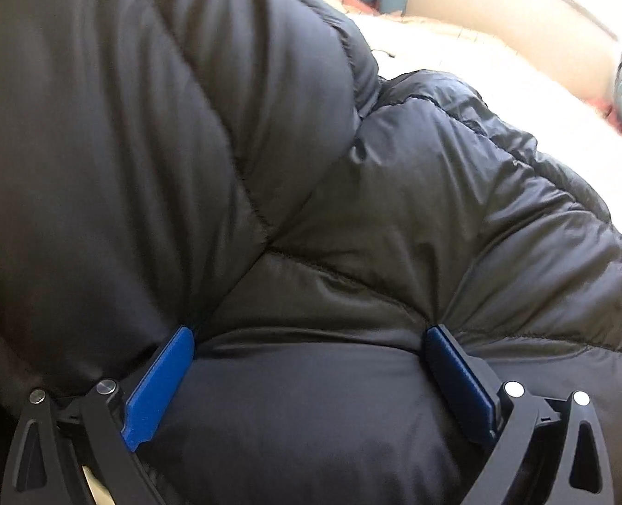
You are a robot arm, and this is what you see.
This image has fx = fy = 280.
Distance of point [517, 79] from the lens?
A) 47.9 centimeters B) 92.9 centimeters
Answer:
A)
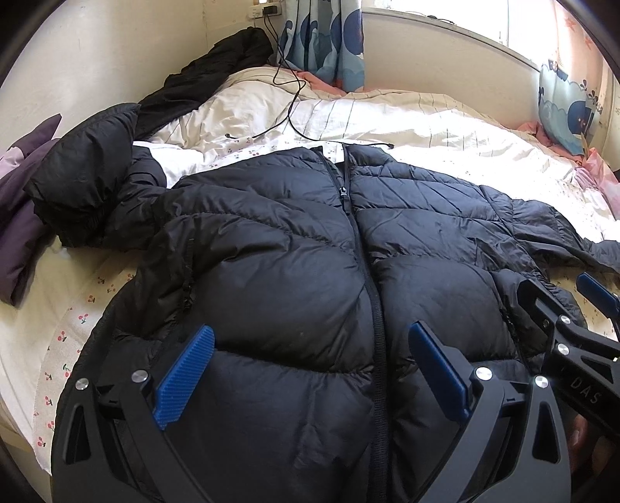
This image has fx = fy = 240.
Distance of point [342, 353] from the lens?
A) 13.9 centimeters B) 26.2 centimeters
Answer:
A)
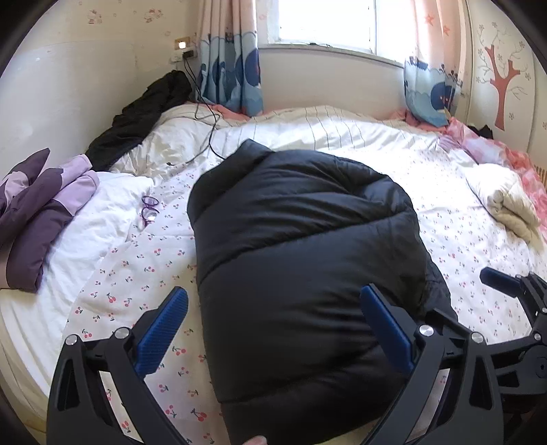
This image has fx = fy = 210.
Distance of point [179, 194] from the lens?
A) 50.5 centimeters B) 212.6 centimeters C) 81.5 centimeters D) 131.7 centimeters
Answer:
A)
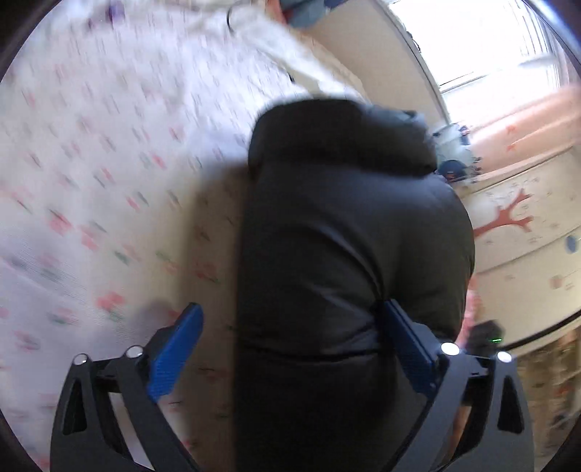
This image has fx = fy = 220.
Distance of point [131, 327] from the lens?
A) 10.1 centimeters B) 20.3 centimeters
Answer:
A)
